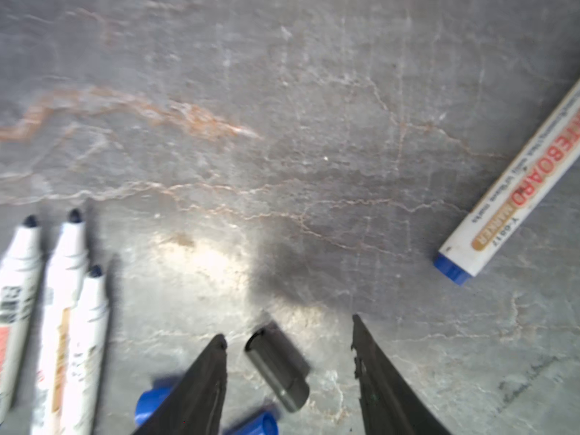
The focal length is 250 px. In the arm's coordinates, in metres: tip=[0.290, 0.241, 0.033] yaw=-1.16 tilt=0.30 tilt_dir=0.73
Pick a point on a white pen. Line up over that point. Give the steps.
White pen: pixel (18, 273)
Where the gripper would land: (293, 314)
Gap right in the picture: about -0.125 m
Gap up in the picture: about 0.019 m
Picture right, in the arm's axes = (cos(yaw), sin(yaw)) = (cos(-1.16), sin(-1.16)) = (0.399, -0.917)
Picture up, in the arm's axes = (-sin(yaw), cos(yaw)) = (0.917, 0.399)
Move = gap right * picture right + gap up * picture up = -0.125 * (0.399, -0.917) + 0.019 * (0.917, 0.399) = (-0.032, 0.122) m
New position = tip + move = (0.290, 0.241) + (-0.032, 0.122) = (0.258, 0.363) m
Length of the move = sqrt((-0.032)^2 + 0.122^2) = 0.126 m
Lined up before the move (within 0.02 m)? 0.126 >= 0.02, so no
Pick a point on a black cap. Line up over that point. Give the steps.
Black cap: pixel (283, 376)
Where the gripper would land: (293, 314)
Gap right in the picture: about -0.005 m
Gap up in the picture: about -0.026 m
Picture right, in the arm's axes = (cos(yaw), sin(yaw)) = (cos(-1.16), sin(-1.16)) = (0.399, -0.917)
Picture up, in the arm's axes = (-sin(yaw), cos(yaw)) = (0.917, 0.399)
Move = gap right * picture right + gap up * picture up = -0.005 * (0.399, -0.917) + (-0.026) * (0.917, 0.399) = (-0.026, -0.006) m
New position = tip + move = (0.290, 0.241) + (-0.026, -0.006) = (0.264, 0.235) m
Length of the move = sqrt((-0.026)^2 + (-0.006)^2) = 0.027 m
Lined up before the move (within 0.02 m)? 0.027 >= 0.02, so no
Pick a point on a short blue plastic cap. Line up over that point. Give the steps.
Short blue plastic cap: pixel (152, 397)
Where the gripper would land: (293, 314)
Gap right in the picture: about -0.071 m
Gap up in the picture: about -0.042 m
Picture right, in the arm's axes = (cos(yaw), sin(yaw)) = (cos(-1.16), sin(-1.16)) = (0.399, -0.917)
Picture up, in the arm's axes = (-sin(yaw), cos(yaw)) = (0.917, 0.399)
Move = gap right * picture right + gap up * picture up = -0.071 * (0.399, -0.917) + (-0.042) * (0.917, 0.399) = (-0.067, 0.048) m
New position = tip + move = (0.290, 0.241) + (-0.067, 0.048) = (0.223, 0.289) m
Length of the move = sqrt((-0.067)^2 + 0.048^2) = 0.082 m
Lined up before the move (within 0.02 m)? 0.082 >= 0.02, so no
